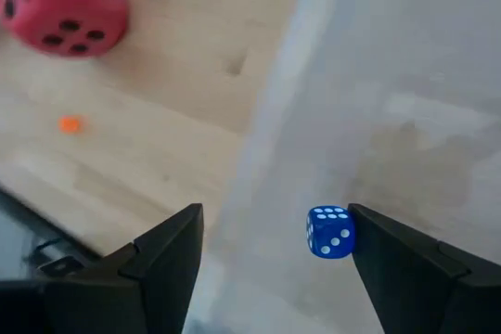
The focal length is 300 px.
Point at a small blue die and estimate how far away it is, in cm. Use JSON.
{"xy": [330, 230], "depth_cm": 9.9}
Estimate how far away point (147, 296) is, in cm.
6.3
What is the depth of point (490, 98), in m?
0.19
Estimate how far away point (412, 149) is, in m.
0.21
